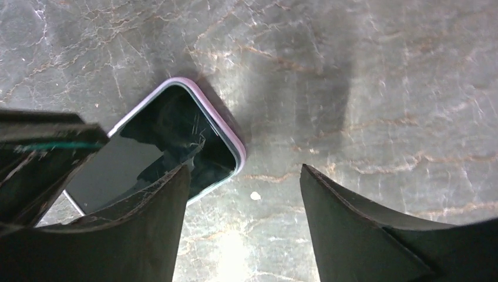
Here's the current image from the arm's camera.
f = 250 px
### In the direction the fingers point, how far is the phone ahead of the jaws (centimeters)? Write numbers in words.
Four centimetres.

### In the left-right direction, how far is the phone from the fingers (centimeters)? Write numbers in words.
Left by five centimetres.

